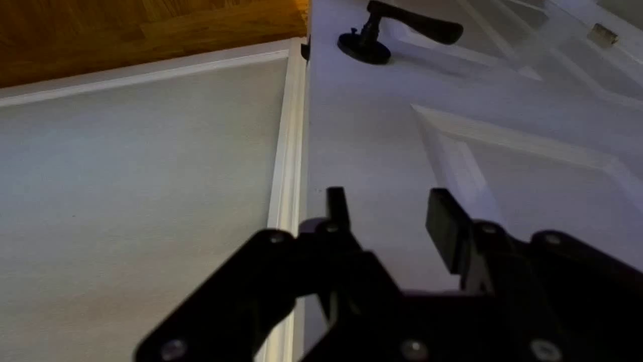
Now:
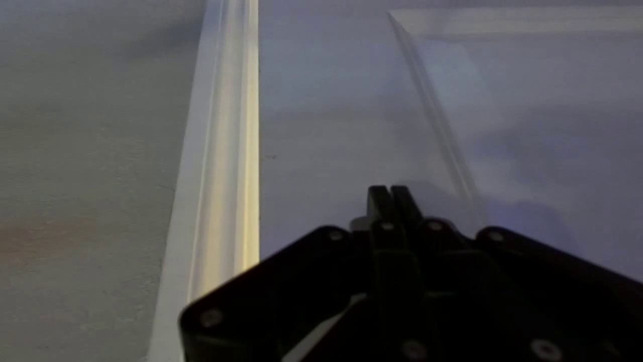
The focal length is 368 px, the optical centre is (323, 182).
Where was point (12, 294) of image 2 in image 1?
out of view
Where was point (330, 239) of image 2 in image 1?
on the gripper
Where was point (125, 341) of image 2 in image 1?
out of view
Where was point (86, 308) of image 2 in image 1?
out of view
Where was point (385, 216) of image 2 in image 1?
on the gripper
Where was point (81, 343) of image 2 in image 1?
out of view
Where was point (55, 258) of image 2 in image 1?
out of view
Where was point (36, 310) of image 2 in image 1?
out of view
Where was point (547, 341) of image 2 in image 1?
on the gripper
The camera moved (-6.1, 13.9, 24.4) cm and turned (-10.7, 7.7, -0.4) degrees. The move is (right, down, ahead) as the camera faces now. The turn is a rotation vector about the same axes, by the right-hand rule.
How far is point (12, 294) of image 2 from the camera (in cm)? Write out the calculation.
Match in image 1: out of view, so can't triangulate
Estimated depth ≈ 24.3 cm
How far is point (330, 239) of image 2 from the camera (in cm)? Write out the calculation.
Match in image 1: it moves with the camera, so can't triangulate
Estimated depth ≈ 11.7 cm
